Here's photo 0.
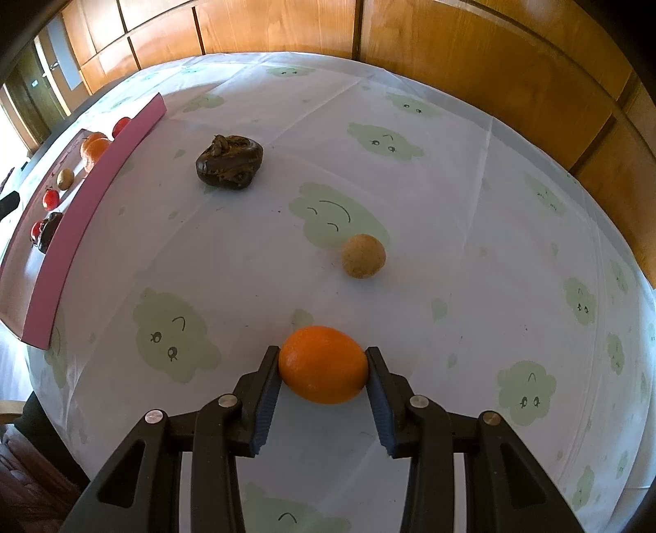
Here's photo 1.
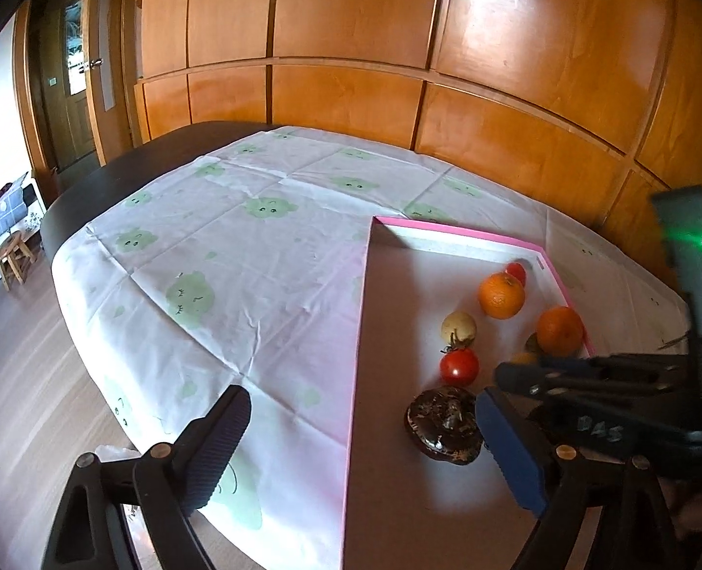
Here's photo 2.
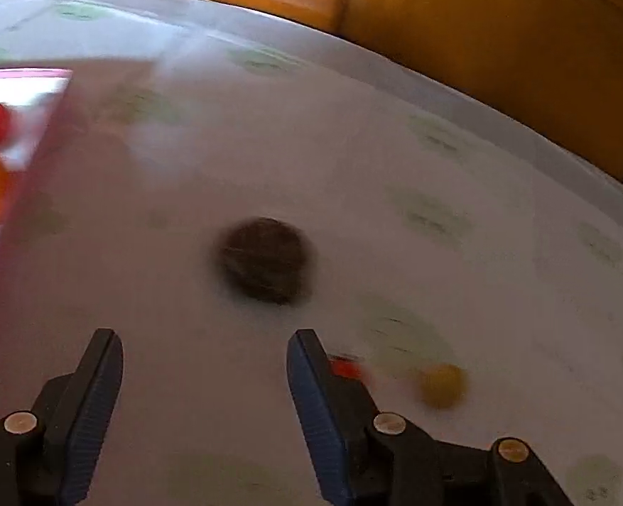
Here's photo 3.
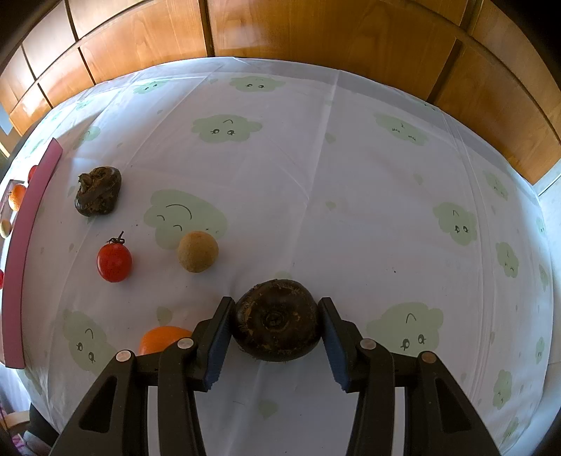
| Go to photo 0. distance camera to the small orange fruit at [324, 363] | 9.9 cm |
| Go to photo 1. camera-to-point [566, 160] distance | 38.1 cm |
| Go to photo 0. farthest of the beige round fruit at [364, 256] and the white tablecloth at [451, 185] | the white tablecloth |
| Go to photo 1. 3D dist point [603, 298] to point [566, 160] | 25.9 cm |
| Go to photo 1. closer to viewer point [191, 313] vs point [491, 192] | point [191, 313] |
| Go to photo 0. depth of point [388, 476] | 10.0 cm |
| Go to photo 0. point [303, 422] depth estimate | 11.1 cm |
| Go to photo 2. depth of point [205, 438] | 17.7 cm |
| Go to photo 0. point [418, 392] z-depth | 11.7 cm |
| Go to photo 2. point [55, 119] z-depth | 23.5 cm |
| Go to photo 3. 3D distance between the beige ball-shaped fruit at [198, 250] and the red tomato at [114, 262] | 5.8 cm |
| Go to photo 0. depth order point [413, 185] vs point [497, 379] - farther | point [413, 185] |
